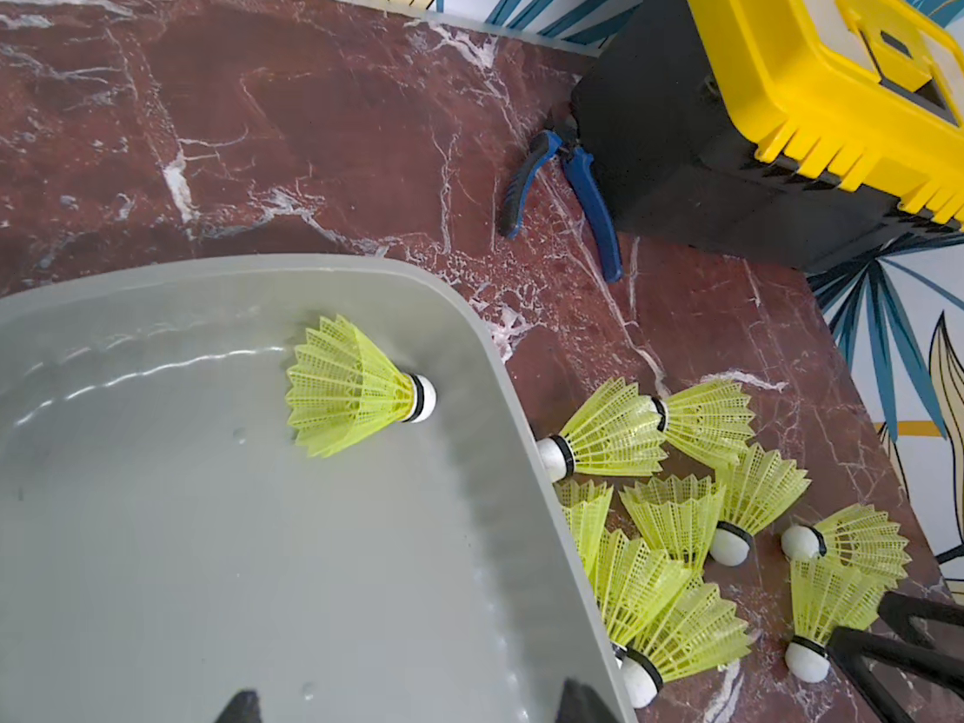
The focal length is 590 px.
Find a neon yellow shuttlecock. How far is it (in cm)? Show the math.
Pixel: (353, 394)
Edge pixels: (327, 318), (371, 434)
Apparent size = √((371 − 327)² + (434 − 318)²) = 124 px
Actual size ≈ 5.9 cm
Depth = focal length × actual size / apparent size = 590 × 5.9 / 124 = 28.1 cm
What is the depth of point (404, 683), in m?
0.292
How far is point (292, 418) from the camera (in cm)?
30.8
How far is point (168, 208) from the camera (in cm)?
32.1
